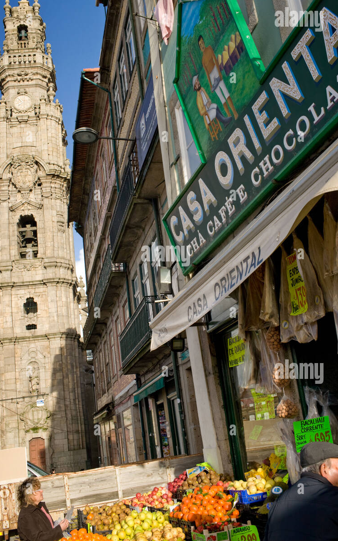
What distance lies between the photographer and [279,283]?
18.7ft

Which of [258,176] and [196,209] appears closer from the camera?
[258,176]

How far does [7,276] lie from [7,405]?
11.1 meters

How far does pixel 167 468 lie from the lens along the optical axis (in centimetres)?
917

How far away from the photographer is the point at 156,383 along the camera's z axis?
42.0 ft

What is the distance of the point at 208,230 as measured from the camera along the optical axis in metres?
7.43

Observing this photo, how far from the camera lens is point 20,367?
41362 millimetres

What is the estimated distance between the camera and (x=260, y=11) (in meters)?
6.23

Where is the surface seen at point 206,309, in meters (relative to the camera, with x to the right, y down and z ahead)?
(0.43, 0.44, 5.55)

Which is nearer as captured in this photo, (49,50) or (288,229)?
(288,229)

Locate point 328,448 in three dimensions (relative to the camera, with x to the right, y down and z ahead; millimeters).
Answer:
(1055, 1183, 3236)

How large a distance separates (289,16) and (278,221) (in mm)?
2788

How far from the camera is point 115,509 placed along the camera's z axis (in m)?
7.90

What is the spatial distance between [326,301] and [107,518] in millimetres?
5145

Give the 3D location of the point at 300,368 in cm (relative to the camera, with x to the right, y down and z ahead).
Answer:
(151, 112, 560)

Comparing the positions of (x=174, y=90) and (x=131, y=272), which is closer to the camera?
(x=174, y=90)

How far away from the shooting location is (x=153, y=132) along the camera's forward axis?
35.5ft

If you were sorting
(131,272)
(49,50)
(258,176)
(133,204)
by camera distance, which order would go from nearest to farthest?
(258,176)
(133,204)
(131,272)
(49,50)

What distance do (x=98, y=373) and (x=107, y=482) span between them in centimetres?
2080

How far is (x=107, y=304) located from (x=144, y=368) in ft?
21.2

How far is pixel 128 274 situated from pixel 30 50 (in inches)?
1670

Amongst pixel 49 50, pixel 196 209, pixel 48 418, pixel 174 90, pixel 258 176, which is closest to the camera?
pixel 258 176

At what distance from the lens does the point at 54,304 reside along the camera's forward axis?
43.6m
